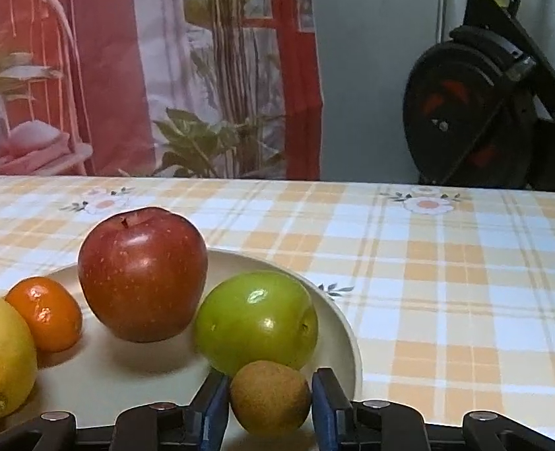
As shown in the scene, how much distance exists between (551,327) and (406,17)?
1430 millimetres

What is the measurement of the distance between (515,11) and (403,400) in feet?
3.718

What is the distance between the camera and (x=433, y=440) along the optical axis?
0.083 m

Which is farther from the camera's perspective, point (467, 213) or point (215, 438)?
point (467, 213)

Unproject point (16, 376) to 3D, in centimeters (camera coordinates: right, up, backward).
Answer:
(-10.2, -5.7, -16.6)

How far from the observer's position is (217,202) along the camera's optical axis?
0.392 meters

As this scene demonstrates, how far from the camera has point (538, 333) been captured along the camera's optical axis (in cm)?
21.3

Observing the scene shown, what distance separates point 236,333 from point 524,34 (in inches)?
44.30

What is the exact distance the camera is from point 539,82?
3.247ft

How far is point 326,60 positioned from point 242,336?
1397 mm

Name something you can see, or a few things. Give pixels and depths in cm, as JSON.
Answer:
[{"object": "smooth green apple", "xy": [255, 319], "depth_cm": 17.7}, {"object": "small fuzzy brown kiwi", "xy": [271, 397], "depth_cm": 12.8}, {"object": "large red apple", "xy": [142, 271], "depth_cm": 19.3}]

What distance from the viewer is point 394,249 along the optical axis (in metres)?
0.301

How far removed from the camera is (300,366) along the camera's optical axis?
0.181m

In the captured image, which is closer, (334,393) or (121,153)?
(334,393)

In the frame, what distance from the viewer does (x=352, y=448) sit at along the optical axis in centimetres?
9.2

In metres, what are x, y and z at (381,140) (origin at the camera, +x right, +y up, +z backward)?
(0.332, 0.277, -1.550)

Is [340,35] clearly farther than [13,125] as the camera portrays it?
Yes

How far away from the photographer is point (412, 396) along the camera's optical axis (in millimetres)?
186
